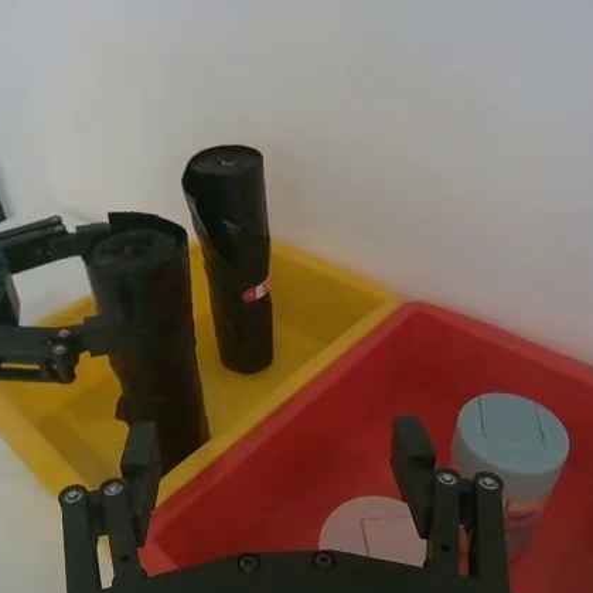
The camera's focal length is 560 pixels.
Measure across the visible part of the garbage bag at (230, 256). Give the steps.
True span ≈ 16.2 cm
Endpoints: (220, 146), (241, 373)
Span in pixels = sqrt((241 - 220)^2 + (373 - 146)^2) = 228 px
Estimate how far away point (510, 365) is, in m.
0.323
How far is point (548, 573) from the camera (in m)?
0.278
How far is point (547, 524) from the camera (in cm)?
29.8
